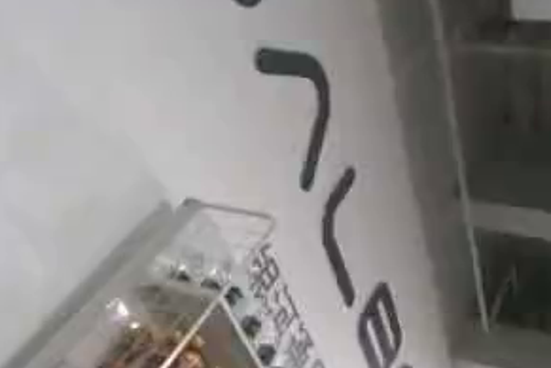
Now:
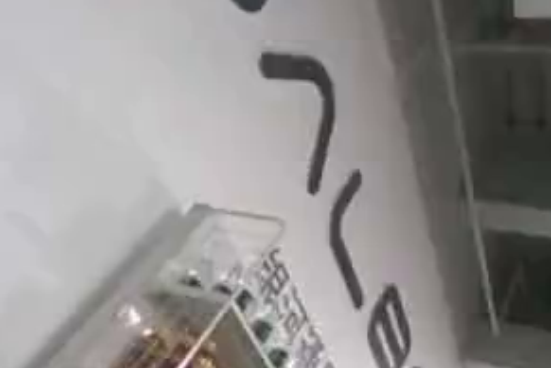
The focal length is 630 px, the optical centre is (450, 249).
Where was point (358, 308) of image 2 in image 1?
[349, 305]
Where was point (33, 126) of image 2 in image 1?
[24, 117]
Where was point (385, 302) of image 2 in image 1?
[376, 300]
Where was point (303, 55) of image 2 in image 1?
[299, 52]
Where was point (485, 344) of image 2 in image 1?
[475, 343]
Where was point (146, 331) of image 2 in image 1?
[133, 325]
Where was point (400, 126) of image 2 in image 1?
[395, 124]
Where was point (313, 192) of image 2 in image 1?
[306, 188]
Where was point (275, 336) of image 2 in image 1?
[264, 333]
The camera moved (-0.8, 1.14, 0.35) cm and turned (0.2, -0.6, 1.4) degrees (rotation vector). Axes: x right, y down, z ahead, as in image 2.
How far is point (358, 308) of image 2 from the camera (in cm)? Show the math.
Same point in image 1: (349, 305)
Lens distortion: small
Without the rotation = (349, 305) rotated by (-0.2, 0.6, -1.4) degrees = (357, 309)
Parallax in x = 357 - 358 = -1 px, too small to triangulate
Depth ~ 376.3 cm
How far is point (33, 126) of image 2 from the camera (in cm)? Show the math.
Same point in image 1: (24, 117)
Lens distortion: too large to triangulate
Depth ~ 167.4 cm
